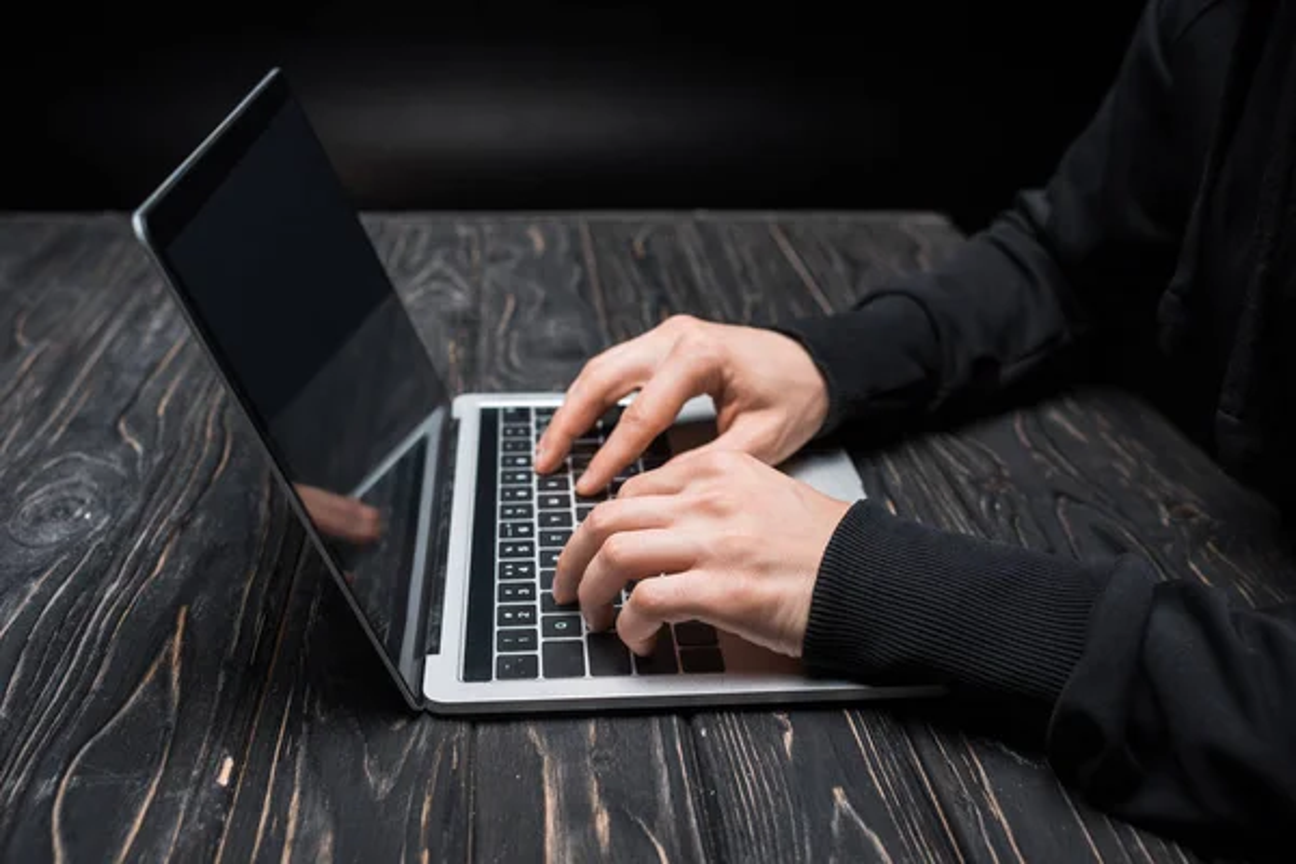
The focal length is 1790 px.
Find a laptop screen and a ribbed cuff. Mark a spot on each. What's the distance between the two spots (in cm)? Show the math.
Laptop screen: at (309, 346), depth: about 74.6 cm
Ribbed cuff: at (947, 610), depth: about 70.3 cm
Difference in the image plane: about 27.8 cm
Depth difference = 74.6 - 70.3 = 4.3 cm
Straight-line distance = sqrt(difference in the image plane^2 + depth difference^2) = sqrt(27.8^2 + 4.3^2) = 28.1 cm
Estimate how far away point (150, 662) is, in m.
0.725
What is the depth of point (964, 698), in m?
0.706
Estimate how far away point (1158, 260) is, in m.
0.966
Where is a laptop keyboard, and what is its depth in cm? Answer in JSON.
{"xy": [532, 560], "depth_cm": 76.7}
